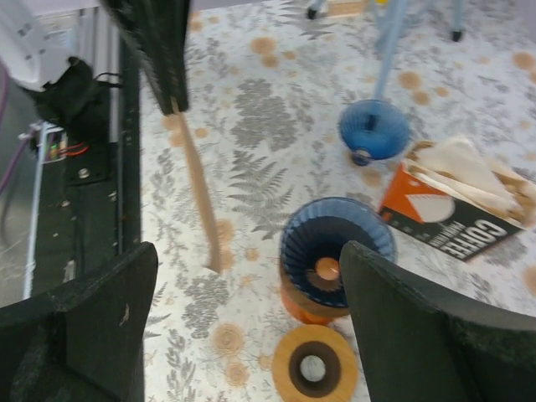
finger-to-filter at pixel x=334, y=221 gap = 21 centimeters
